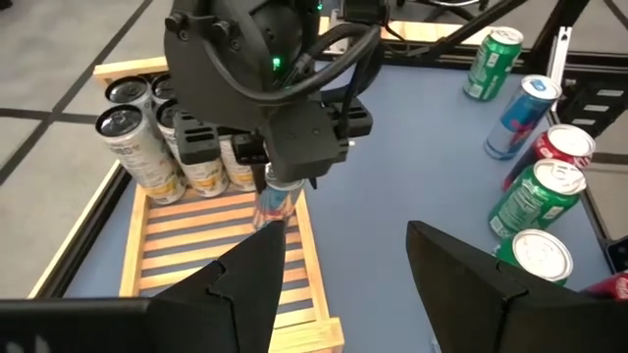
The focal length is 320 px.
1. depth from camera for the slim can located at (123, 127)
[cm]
That's 37.5cm.
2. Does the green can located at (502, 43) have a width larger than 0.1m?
No.
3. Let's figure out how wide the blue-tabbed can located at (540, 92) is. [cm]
I'd say 4.9cm.
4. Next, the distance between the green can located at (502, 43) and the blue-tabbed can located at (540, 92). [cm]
I'd say 13.8cm.
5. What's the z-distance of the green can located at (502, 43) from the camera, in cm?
About 52.3cm.
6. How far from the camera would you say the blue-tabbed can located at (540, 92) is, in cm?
Roughly 43.5cm from the viewpoint.
